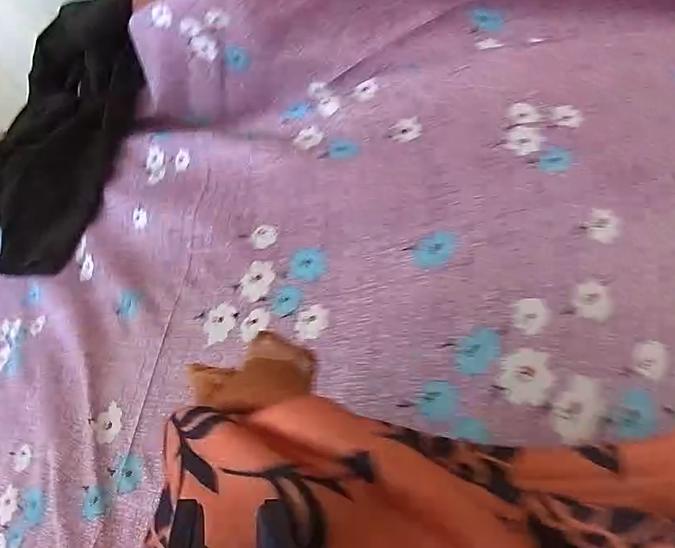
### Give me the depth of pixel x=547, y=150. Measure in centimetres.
27.8

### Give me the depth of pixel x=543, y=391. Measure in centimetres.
19.0

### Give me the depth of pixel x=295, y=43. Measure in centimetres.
38.7

